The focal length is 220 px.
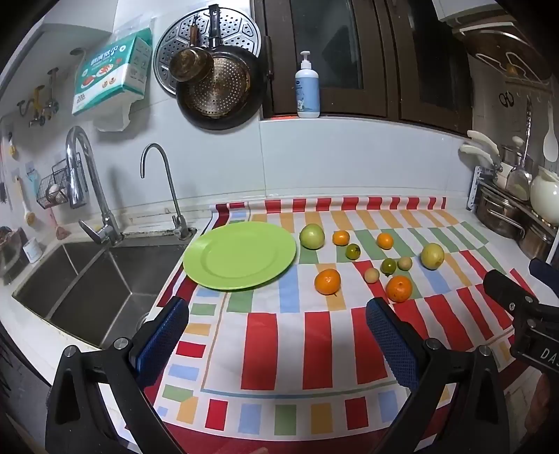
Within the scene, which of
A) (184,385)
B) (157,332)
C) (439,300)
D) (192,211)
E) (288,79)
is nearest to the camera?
(157,332)

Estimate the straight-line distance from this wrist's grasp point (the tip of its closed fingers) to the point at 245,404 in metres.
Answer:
0.16

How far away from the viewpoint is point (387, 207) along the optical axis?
55.7 cm

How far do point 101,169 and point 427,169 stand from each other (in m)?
1.05

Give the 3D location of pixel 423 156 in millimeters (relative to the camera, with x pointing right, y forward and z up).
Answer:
(435, 494, 239)

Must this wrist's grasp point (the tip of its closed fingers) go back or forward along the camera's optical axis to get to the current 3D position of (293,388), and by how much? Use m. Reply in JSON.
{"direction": "forward", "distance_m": 0.064}

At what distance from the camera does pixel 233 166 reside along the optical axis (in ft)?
1.76

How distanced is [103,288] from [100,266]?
0.07 m

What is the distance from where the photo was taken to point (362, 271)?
354mm

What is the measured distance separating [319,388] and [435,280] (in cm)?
28.0

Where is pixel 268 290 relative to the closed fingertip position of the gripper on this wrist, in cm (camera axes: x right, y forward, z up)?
(-1.3, 20.4, -4.9)

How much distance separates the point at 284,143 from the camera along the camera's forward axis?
0.50 metres

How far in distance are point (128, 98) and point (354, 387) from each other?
27.94 inches

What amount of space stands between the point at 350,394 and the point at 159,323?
0.21 m

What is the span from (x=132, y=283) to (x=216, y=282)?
474mm

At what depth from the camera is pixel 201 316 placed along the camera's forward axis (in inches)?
11.46

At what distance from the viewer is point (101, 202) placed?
478 mm

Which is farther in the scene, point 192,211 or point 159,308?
point 192,211

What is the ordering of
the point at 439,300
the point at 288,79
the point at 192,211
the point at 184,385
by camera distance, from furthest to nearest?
the point at 192,211
the point at 288,79
the point at 439,300
the point at 184,385

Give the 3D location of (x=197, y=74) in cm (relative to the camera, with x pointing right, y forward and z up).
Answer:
(-17.5, 34.8, 35.8)

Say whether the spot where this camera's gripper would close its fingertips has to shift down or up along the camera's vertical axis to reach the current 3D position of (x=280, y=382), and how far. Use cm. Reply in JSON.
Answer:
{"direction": "down", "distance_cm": 12.9}

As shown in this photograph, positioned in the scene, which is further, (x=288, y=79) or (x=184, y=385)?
(x=288, y=79)

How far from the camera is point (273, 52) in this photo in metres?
0.42

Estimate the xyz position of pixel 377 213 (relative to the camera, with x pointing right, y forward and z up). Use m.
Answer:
(0.277, 0.543, 0.067)

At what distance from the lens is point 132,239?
0.56m

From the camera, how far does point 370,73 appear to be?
17.28 inches

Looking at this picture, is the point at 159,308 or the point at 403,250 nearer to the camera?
the point at 159,308
